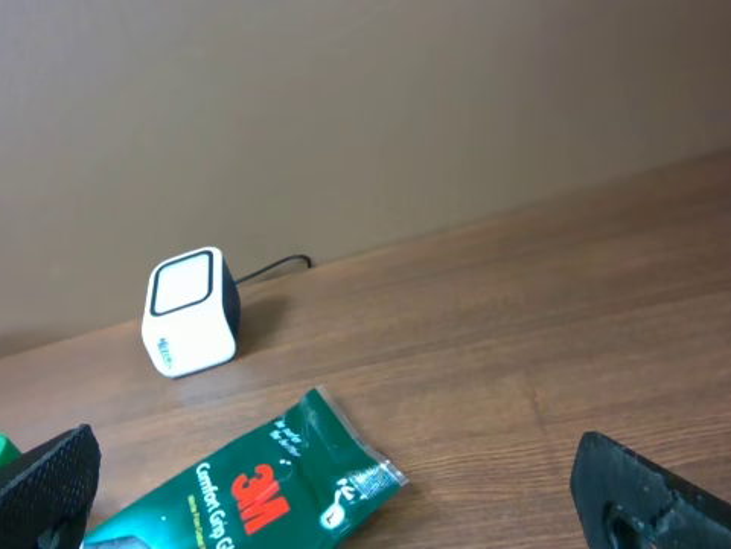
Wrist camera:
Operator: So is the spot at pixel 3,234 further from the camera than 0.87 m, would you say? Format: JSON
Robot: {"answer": false}
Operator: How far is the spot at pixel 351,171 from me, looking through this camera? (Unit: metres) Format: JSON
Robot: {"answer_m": 0.594}
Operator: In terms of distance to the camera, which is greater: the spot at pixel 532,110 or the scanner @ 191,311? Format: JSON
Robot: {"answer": "spot at pixel 532,110"}
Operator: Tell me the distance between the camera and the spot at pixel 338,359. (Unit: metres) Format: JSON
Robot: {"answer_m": 0.453}
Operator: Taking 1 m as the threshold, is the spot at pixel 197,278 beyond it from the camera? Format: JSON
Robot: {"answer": false}
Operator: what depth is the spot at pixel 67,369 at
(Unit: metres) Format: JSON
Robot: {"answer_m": 0.603}
